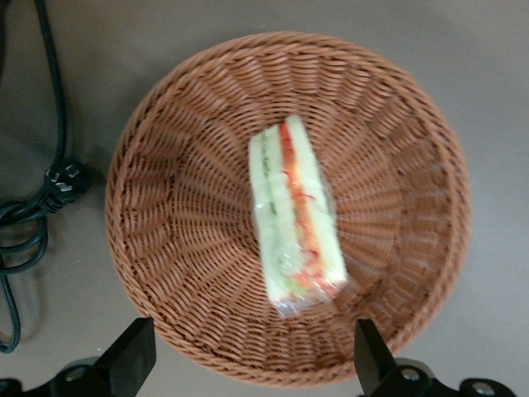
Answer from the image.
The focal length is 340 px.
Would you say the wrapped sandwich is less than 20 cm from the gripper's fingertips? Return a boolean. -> true
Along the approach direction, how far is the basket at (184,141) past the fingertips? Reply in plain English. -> 15.5 cm more.
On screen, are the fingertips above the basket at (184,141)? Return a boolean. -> False.
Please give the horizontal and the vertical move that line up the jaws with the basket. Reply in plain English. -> Slide 7.4 cm to the left and 9.3 cm up.
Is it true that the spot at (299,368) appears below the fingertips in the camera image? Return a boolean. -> True.
